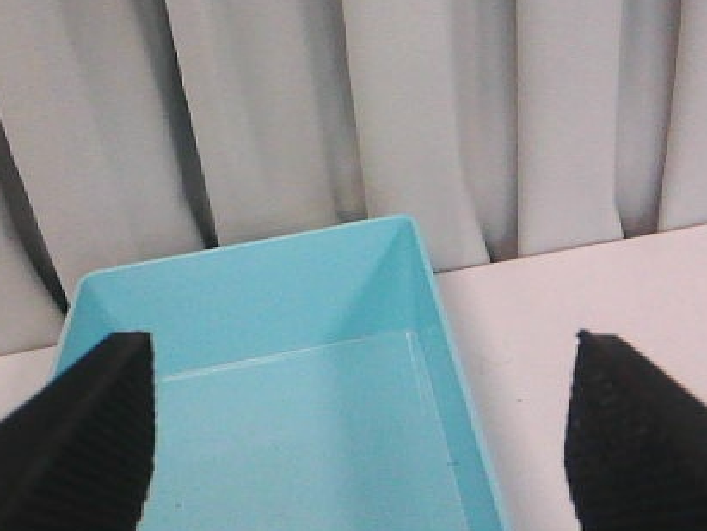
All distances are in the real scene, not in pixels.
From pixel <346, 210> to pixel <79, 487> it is 23.6 in.
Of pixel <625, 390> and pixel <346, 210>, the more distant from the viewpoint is pixel <346, 210>.
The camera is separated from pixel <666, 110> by 25.7 in.
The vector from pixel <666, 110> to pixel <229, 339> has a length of 14.9 in.
